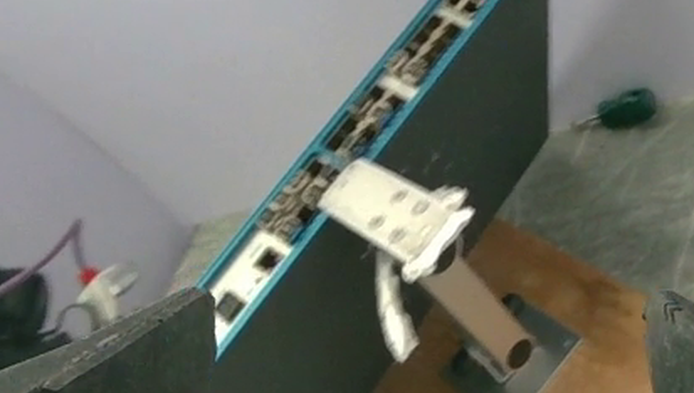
Let me know the depth of point column 165, row 86.
[a] 68 in
[b] 37 in
b

More than 40 in between the camera and point column 372, row 353?
[a] Yes
[b] No
b

What's the camera's distance to point column 425, row 234?
[a] 15 in
[b] 9 in
[c] 44 in
[d] 26 in
a

What's the distance to point column 686, row 350 from the camera position?
[a] 4 in
[b] 3 in
a

